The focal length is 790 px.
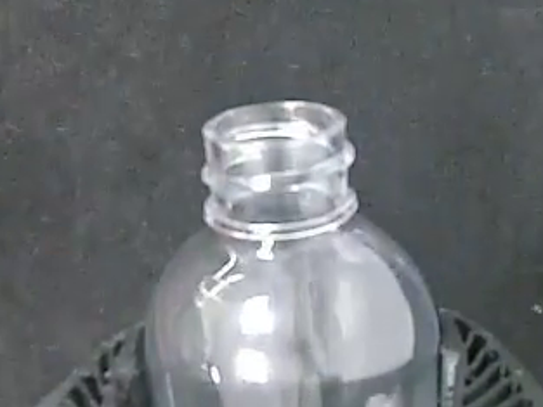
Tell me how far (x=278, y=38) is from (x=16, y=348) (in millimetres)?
95

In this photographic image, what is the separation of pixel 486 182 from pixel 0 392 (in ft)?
0.396

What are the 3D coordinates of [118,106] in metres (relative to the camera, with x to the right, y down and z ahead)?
(-0.036, -0.023, 0.190)

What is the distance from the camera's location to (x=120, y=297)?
7.03 inches

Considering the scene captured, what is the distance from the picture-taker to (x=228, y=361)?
0.111 meters

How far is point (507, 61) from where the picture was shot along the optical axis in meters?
0.195

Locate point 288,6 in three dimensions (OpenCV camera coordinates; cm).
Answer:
(0.4, -4.9, 19.7)

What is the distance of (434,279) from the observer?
181 mm

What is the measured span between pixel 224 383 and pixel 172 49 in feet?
0.345

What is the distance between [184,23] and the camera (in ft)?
0.641

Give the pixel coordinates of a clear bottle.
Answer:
(287, 361)

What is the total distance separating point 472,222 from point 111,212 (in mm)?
84

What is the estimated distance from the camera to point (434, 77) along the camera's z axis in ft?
0.634

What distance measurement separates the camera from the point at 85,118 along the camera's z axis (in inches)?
7.44

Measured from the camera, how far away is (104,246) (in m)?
0.181
